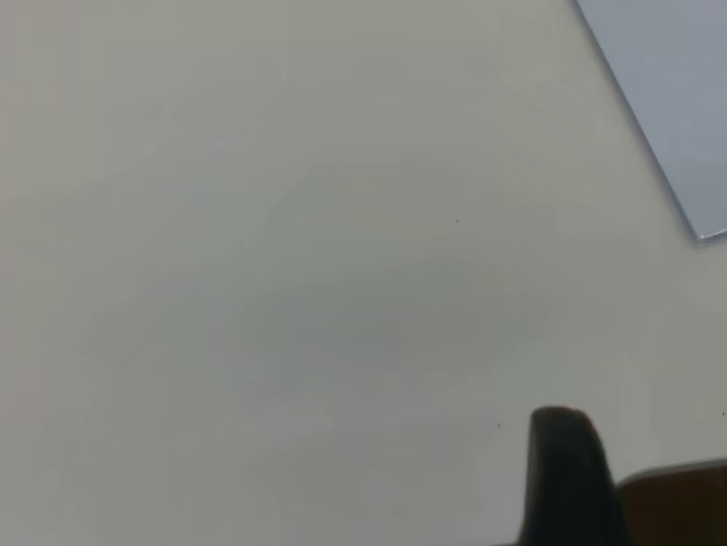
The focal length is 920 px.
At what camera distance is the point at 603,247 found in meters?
0.512

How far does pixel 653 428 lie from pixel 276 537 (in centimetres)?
19.6

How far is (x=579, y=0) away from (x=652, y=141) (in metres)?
0.112

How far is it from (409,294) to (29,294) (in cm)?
21.0

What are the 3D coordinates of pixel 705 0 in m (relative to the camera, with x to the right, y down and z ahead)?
(0.215, -0.172, 0.577)

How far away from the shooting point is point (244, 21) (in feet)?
1.966

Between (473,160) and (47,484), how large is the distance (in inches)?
11.38

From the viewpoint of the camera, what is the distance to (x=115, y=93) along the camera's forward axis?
0.582 metres

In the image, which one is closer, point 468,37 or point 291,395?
point 291,395

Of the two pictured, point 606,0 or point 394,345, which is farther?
point 606,0

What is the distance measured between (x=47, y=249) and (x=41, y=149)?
0.069m

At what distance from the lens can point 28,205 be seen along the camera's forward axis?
55.2 cm

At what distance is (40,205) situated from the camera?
55.1cm

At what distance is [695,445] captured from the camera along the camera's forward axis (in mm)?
462

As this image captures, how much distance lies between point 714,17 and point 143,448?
42.3 cm

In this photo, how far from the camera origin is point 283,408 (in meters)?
0.488

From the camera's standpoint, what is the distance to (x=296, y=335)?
50.5 centimetres

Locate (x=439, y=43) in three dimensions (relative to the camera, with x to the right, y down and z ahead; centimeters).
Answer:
(4.8, -14.5, 58.1)

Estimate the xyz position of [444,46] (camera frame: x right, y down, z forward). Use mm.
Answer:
(51, -143, 580)

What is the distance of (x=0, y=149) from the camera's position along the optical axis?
1.872 ft
